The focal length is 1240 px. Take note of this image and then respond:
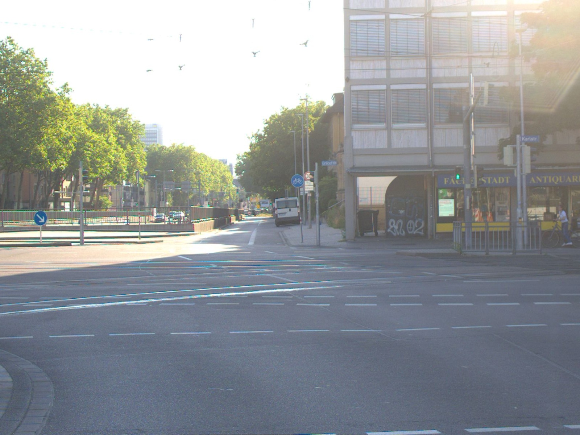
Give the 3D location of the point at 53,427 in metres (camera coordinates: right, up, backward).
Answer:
(-1.64, -1.44, -8.55)

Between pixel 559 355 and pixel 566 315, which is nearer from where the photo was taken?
pixel 559 355

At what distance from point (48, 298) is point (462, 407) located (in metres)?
12.1

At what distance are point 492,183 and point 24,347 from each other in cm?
3824

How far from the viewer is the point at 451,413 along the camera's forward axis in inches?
361

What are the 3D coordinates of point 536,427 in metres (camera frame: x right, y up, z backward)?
(1.73, -1.46, -8.76)

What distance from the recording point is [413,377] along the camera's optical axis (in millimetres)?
11082

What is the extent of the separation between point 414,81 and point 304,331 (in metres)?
40.8

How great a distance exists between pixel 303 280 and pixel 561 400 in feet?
49.4

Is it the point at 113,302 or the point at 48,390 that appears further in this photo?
the point at 113,302

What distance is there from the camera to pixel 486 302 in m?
19.1

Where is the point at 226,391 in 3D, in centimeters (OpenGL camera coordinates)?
(-53, -143, -1028)

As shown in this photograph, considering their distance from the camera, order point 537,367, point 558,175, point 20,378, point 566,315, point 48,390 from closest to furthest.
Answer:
point 48,390 < point 20,378 < point 537,367 < point 566,315 < point 558,175

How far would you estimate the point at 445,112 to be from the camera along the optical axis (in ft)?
180

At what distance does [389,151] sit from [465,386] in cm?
4478

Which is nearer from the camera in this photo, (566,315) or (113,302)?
(566,315)

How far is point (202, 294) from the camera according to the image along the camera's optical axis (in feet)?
70.0

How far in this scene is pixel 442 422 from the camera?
29.1ft

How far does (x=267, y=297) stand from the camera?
66.5 ft

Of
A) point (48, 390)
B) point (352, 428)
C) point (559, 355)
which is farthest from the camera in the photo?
point (559, 355)

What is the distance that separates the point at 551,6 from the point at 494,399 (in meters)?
40.8

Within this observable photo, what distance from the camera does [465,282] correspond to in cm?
2354

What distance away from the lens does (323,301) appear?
19.5 m
